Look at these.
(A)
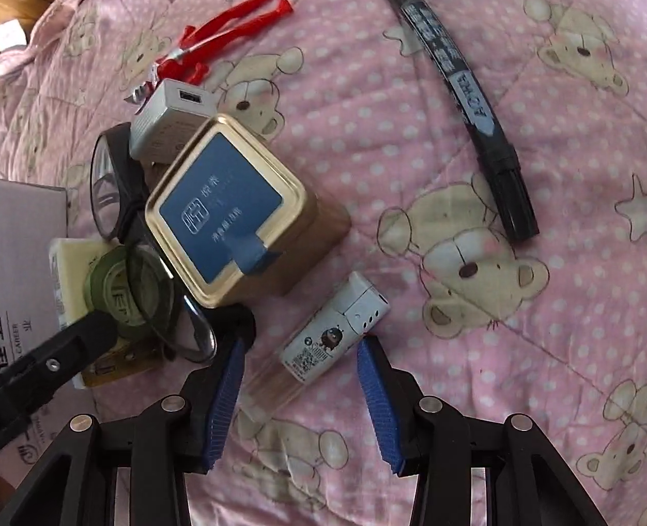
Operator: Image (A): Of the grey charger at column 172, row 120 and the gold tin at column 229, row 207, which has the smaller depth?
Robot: The gold tin.
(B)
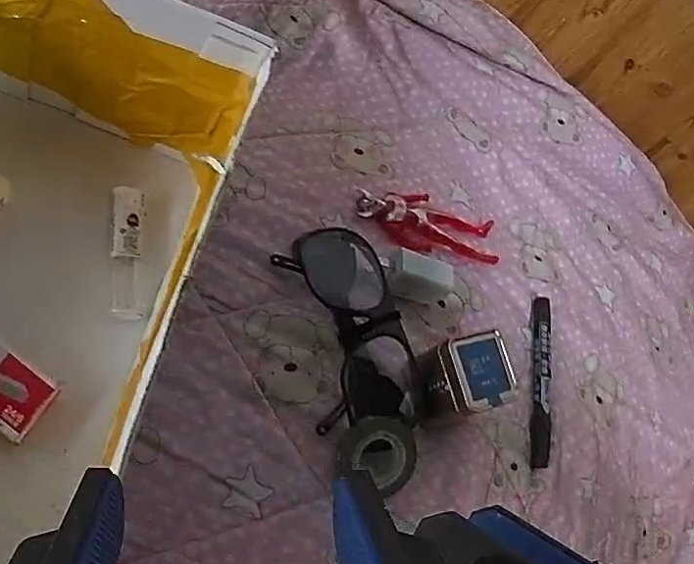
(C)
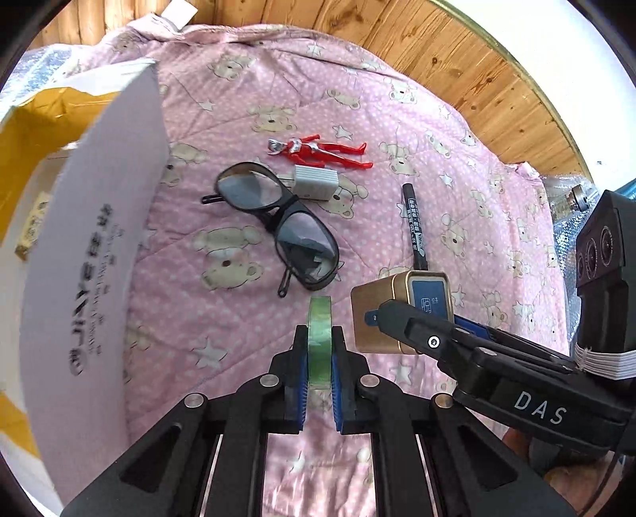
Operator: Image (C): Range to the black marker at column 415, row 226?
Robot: About 26.0 centimeters.
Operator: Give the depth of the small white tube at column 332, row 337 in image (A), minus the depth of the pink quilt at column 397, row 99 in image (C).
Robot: -19.9 centimeters.
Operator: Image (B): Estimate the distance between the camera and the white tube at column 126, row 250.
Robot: About 32.1 centimeters.
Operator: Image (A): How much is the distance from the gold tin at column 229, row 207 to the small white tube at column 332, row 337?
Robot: About 6.2 centimeters.
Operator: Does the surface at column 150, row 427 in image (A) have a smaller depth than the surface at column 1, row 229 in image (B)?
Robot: Yes.
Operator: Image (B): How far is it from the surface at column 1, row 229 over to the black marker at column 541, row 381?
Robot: About 38.0 centimeters.
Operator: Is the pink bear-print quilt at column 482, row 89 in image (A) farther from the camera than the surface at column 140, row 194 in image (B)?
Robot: No.
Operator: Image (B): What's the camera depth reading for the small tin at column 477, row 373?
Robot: About 35.5 centimeters.
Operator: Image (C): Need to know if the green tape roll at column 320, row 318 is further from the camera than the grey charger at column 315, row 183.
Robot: No.
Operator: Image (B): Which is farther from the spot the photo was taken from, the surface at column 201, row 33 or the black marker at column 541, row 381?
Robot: The black marker at column 541, row 381.
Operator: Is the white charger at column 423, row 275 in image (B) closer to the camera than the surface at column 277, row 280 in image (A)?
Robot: No.
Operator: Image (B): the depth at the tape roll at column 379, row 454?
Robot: About 34.6 centimeters.
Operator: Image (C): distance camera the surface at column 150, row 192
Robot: About 17.5 centimeters.
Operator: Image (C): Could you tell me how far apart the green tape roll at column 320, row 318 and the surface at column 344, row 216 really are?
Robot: About 15.8 centimeters.
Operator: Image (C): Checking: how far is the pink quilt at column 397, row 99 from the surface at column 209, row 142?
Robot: About 30.4 centimeters.
